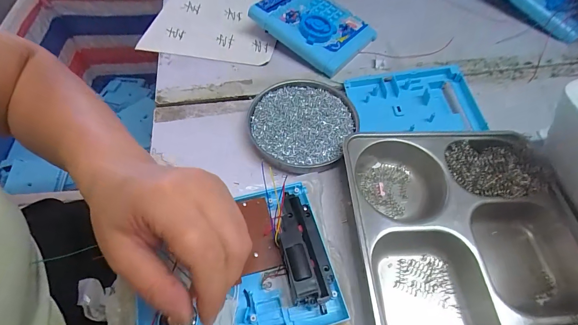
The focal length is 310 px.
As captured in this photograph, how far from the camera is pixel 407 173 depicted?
0.362m

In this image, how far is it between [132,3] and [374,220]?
1148 millimetres

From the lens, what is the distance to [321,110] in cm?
40.3

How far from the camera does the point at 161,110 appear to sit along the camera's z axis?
1.352ft

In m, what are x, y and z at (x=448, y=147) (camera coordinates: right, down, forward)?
(0.183, -0.018, 0.354)

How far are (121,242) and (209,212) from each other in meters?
0.052

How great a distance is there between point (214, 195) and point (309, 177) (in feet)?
0.513

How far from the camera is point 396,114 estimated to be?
41.0 cm

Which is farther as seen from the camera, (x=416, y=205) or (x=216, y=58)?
(x=216, y=58)

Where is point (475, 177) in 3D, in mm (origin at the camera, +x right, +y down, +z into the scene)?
(201, 16, 331)

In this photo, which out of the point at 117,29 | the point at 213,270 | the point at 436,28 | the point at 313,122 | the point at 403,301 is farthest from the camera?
the point at 117,29

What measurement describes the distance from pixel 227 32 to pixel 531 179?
1.505ft

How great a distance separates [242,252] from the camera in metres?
0.178

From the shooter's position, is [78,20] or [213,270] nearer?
[213,270]

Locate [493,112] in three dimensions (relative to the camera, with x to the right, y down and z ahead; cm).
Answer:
(28.5, -7.0, 42.7)

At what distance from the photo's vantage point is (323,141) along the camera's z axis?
0.379m

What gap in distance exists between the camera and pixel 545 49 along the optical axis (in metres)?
0.485

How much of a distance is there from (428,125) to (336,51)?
0.167 meters

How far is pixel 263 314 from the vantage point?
256 millimetres

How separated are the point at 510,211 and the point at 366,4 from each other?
1.566ft

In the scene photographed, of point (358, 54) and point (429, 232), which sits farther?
point (358, 54)

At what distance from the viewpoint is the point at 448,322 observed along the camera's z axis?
284 millimetres

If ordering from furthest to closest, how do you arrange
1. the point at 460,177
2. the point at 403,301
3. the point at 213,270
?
the point at 460,177
the point at 403,301
the point at 213,270
